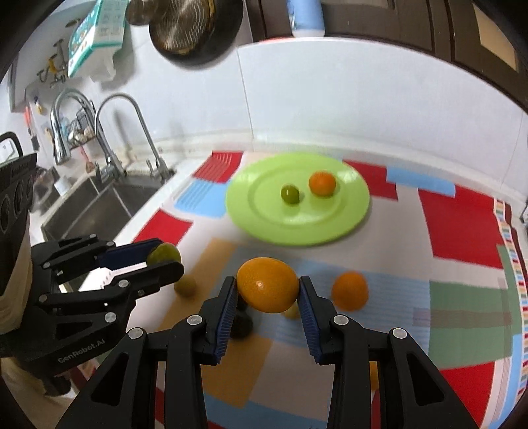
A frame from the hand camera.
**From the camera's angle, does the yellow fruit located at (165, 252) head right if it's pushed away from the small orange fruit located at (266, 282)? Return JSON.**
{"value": "no"}

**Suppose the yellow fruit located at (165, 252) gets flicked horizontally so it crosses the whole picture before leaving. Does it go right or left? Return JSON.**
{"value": "right"}

